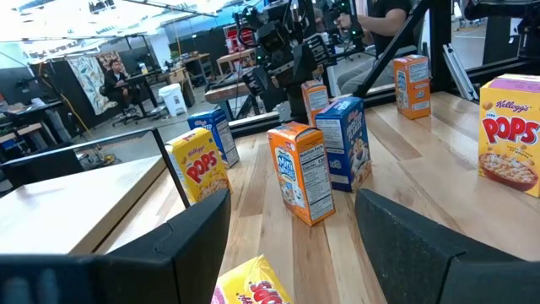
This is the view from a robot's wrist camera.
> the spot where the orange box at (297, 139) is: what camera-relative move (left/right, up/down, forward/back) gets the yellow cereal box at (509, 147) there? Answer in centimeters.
left 24.6cm, up 0.9cm, forward 0.2cm
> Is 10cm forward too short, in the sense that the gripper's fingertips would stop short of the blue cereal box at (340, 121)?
yes
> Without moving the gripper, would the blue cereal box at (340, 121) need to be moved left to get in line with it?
yes
